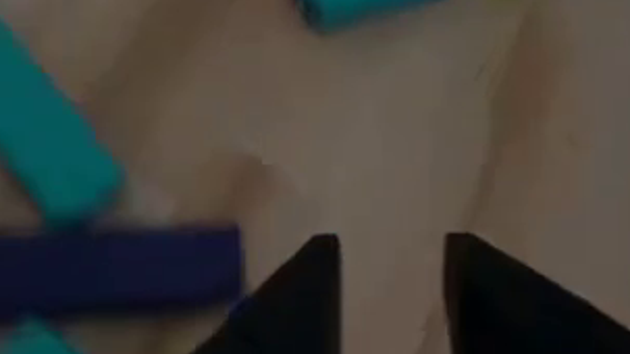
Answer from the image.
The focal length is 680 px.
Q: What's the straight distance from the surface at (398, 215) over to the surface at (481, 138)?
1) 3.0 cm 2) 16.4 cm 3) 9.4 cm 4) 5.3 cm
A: 4
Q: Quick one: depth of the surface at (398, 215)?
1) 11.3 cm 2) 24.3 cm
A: 2
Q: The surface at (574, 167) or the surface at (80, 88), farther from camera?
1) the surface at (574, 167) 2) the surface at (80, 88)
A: 1
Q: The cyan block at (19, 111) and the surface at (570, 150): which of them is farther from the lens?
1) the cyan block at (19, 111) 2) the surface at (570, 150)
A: 2
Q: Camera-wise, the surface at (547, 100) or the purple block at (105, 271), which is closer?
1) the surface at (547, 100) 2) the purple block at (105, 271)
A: 2
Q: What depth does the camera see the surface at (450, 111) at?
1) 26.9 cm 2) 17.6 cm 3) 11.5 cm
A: 1
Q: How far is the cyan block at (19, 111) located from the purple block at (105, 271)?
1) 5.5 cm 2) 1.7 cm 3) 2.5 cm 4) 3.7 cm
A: 1
